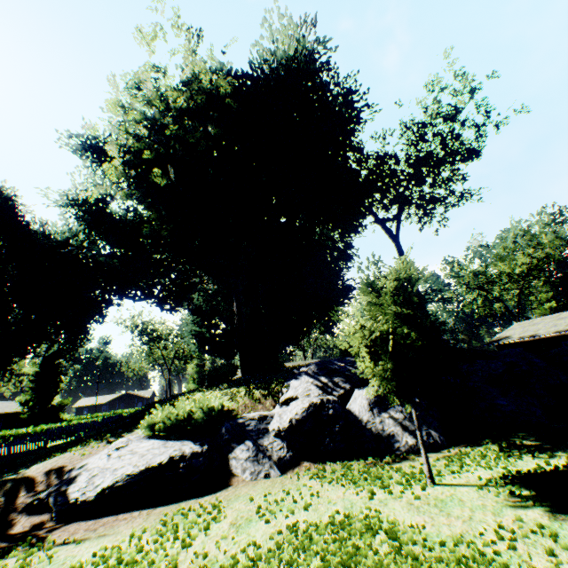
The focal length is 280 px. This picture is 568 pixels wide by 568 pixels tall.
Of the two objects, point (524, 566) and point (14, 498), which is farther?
point (14, 498)

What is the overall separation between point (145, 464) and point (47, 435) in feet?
72.3

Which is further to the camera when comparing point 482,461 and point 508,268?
point 508,268

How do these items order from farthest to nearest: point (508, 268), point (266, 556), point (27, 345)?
point (508, 268) > point (27, 345) > point (266, 556)

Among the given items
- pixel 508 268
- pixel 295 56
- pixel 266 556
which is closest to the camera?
pixel 266 556

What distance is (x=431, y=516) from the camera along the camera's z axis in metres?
4.64

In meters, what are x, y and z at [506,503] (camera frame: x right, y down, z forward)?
(3.69, 3.64, 4.71)

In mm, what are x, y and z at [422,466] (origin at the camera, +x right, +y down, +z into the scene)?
(3379, 4465, 6953)

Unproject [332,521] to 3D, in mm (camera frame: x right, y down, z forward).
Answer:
(808, 3964, 4742)

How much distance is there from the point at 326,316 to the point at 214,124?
33418 mm

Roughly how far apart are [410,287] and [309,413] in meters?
5.24

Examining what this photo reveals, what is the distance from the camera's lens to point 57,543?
5453 millimetres

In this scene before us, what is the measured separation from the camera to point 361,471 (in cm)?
706

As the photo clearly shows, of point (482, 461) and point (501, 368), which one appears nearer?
point (482, 461)

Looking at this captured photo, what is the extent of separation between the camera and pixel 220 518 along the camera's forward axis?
5434mm

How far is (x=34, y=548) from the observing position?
5203 mm

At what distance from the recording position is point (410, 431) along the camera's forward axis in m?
8.38

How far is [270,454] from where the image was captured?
8.20 meters

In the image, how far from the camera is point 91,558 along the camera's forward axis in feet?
15.5

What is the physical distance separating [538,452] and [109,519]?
1006 centimetres

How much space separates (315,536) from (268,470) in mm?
3583

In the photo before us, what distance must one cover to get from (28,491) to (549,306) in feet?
285

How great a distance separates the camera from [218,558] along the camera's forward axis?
425 cm
